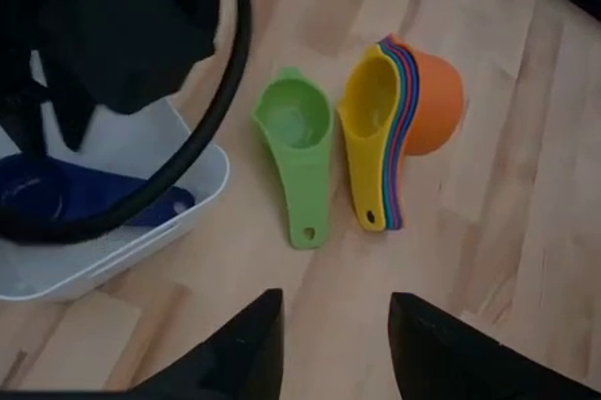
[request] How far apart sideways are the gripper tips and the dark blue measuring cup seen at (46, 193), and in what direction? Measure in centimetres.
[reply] 16.8 left
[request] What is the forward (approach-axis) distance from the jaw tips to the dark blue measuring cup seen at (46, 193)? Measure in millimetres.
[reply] 161
